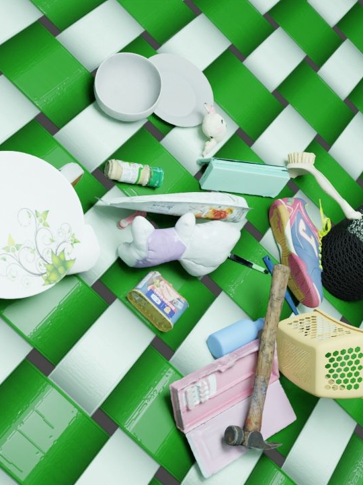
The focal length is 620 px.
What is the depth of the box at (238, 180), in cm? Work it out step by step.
Opposite edges: (203, 172), (287, 182)
Physical span across the view ≈ 17.6 cm
Span in pixels = √((287 − 203)² + (182 − 172)²) = 85 px
Depth = focal length × physical span / span in pixels = 620 × 17.6 / 85 = 128.4 cm
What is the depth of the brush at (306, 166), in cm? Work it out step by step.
Opposite edges: (294, 152), (348, 218)
Physical span across the view ≈ 17.5 cm
Span in pixels = √((348 − 294)² + (218 − 152)²) = 85 px
Depth = focal length × physical span / span in pixels = 620 × 17.5 / 85 = 127.6 cm
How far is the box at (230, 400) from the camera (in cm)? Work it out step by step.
Opposite edges: (176, 427), (279, 372)
Physical span across the view ≈ 21.0 cm
Span in pixels = √((279 − 176)² + (427 − 372)²) = 117 px
Depth = focal length × physical span / span in pixels = 620 × 21.0 / 117 = 111.3 cm
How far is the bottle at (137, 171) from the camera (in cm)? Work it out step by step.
Opposite edges: (104, 168), (163, 178)
Physical span across the view ≈ 11.4 cm
Span in pixels = √((163 − 104)² + (178 − 168)²) = 60 px
Depth = focal length × physical span / span in pixels = 620 × 11.4 / 60 = 117.8 cm
